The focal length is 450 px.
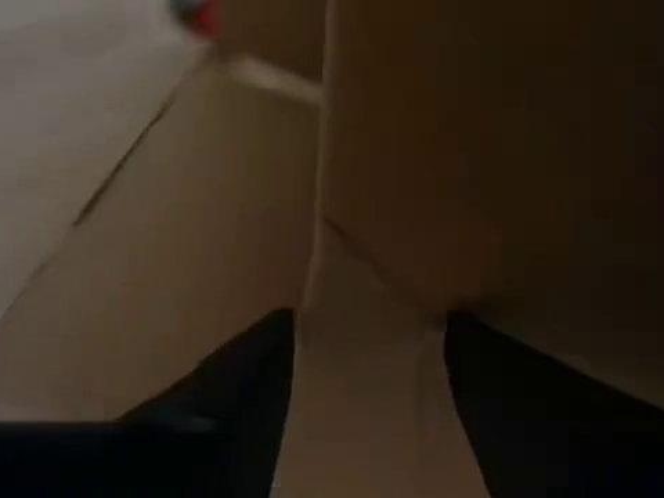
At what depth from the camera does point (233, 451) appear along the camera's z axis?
6.1cm

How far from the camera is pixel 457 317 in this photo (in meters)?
0.101

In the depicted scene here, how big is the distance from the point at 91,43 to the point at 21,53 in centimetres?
5.2

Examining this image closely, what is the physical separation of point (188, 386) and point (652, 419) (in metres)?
0.064

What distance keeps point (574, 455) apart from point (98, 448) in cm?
5.8

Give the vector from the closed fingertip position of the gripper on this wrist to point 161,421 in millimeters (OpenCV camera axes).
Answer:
(-31, 1, -54)

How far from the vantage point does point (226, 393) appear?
0.213 ft

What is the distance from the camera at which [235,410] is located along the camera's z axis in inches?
2.45

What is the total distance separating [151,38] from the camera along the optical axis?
39.1cm

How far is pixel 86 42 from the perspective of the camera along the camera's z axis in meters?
0.363

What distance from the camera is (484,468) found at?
8.5 cm

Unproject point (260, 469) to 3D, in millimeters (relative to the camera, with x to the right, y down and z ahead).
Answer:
(-12, 38, 76)

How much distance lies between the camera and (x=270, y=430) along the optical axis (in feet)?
0.269

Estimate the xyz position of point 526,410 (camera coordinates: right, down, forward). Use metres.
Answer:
(0.031, 0.026, 0.071)

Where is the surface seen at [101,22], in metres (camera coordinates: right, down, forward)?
(-0.195, -0.191, 0.375)

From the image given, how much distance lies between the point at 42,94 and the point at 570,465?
39.6 cm

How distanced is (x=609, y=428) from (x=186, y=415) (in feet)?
0.178

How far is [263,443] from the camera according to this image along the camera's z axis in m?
0.078
